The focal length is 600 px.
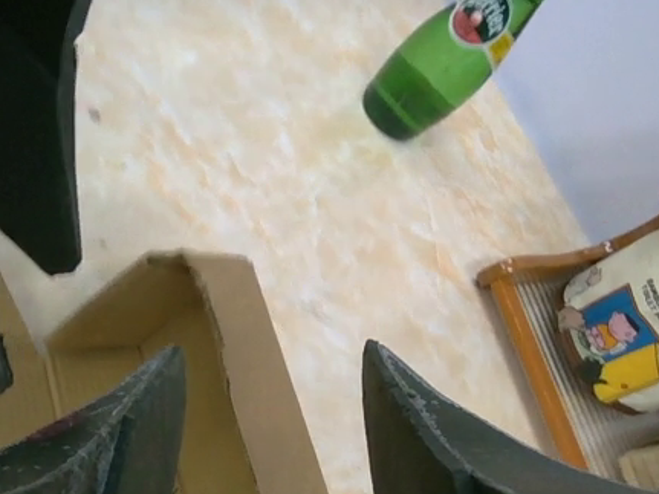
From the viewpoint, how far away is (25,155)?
0.188 meters

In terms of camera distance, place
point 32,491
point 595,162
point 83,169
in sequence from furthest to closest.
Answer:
point 595,162, point 83,169, point 32,491

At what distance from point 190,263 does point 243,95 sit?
25.1cm

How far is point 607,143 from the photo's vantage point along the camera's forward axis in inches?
24.86

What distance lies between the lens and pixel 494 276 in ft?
1.546

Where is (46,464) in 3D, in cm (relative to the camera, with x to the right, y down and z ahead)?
(-3.7, 2.8, 7.4)

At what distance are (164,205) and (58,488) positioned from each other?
0.977ft

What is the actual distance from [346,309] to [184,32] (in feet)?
0.746

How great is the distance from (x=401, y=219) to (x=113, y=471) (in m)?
0.408

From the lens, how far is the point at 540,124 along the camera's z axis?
0.675 metres

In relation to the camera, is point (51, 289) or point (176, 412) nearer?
point (176, 412)

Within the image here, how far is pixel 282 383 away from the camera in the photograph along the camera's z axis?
0.765 ft

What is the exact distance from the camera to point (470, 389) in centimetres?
43.1

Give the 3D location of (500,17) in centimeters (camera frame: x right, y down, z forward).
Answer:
(11.8, -15.9, 43.0)

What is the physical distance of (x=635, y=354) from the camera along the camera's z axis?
1.467 feet

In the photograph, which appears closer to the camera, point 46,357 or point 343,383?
point 46,357

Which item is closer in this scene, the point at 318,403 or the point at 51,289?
the point at 51,289

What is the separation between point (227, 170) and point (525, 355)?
10.09 inches

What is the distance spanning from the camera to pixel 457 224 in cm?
51.7

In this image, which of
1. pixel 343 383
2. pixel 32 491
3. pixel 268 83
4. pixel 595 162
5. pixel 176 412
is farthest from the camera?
pixel 595 162

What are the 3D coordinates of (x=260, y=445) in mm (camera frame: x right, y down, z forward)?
(-24, 70, 206)

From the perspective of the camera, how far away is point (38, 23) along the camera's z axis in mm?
166

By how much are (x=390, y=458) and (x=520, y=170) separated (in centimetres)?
55.8
